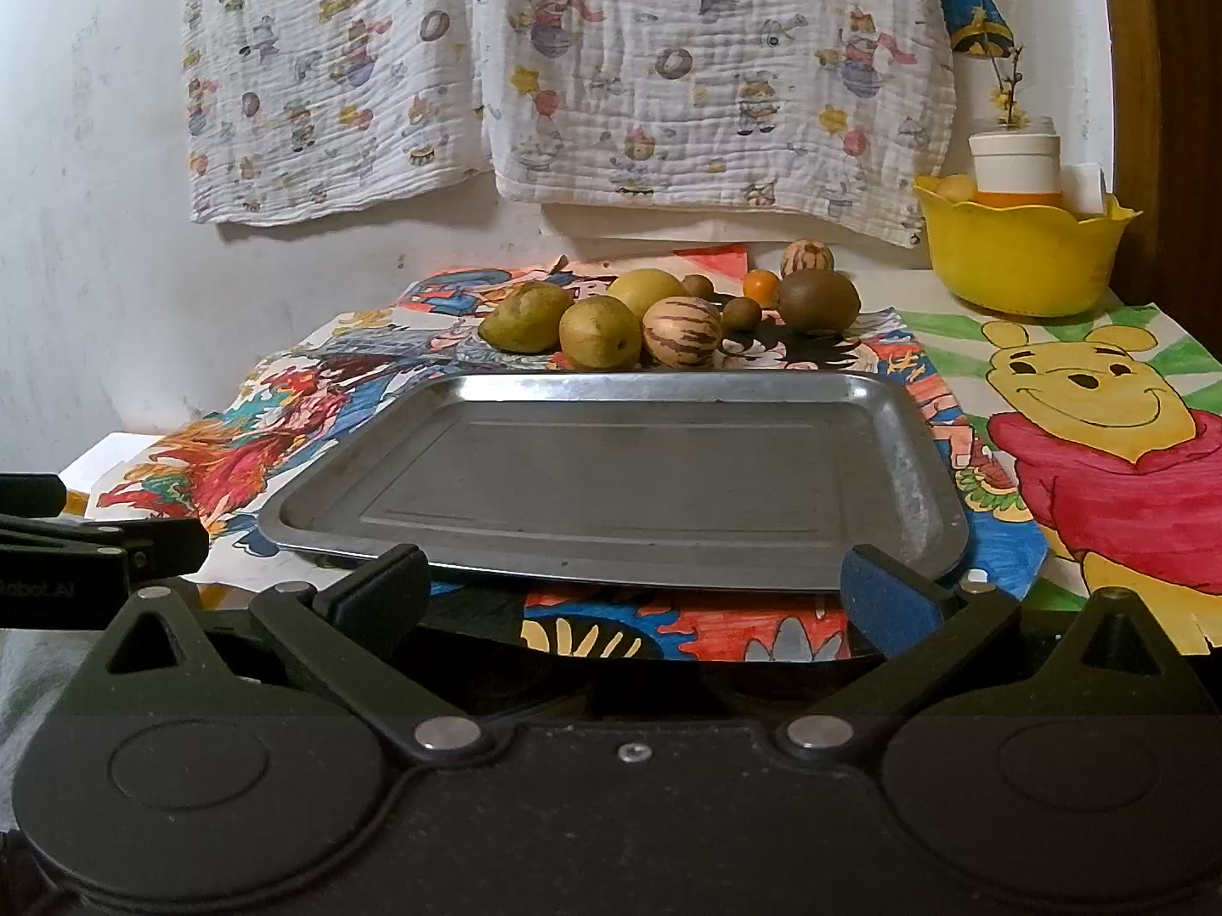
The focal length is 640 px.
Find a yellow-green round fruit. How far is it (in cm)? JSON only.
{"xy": [602, 335], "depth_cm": 39.3}
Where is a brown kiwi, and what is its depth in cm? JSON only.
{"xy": [819, 300], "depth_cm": 44.2}
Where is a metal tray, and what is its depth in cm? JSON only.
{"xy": [715, 480], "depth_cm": 29.3}
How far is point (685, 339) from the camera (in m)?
0.391
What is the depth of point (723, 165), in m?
0.593
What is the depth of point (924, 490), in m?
0.237
